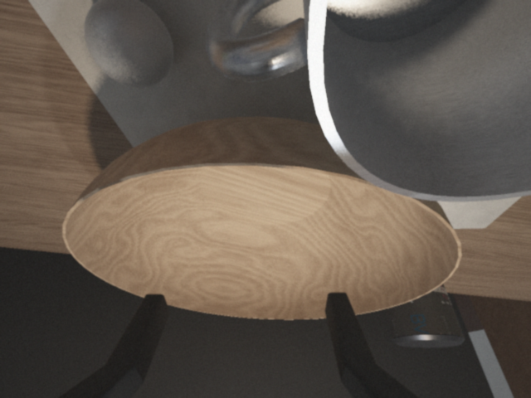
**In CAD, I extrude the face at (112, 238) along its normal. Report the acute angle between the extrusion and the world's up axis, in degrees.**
70

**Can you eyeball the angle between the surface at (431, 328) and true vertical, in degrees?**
0

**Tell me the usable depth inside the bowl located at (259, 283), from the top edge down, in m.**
0.091

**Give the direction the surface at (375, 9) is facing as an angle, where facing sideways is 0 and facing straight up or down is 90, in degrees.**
90

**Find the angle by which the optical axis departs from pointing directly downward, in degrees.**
53

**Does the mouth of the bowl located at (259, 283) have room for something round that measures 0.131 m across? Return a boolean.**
true

